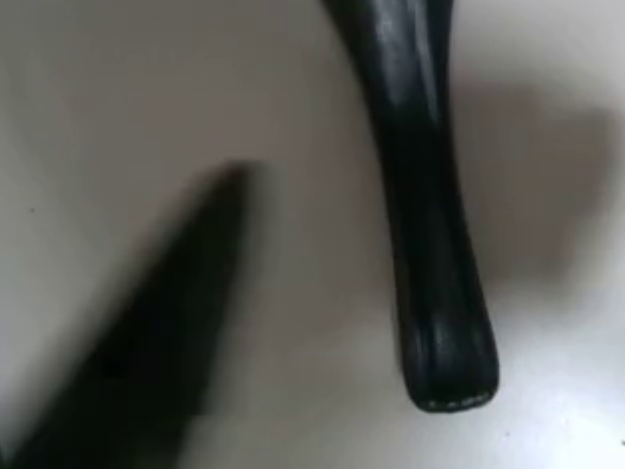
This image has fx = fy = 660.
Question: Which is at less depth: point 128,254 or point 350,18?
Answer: point 350,18

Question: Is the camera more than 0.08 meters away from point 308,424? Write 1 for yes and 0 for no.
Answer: 1

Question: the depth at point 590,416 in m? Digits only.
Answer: 0.159

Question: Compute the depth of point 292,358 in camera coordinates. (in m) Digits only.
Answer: 0.166

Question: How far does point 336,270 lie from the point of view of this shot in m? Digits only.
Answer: 0.161

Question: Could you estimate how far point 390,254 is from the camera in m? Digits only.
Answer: 0.159

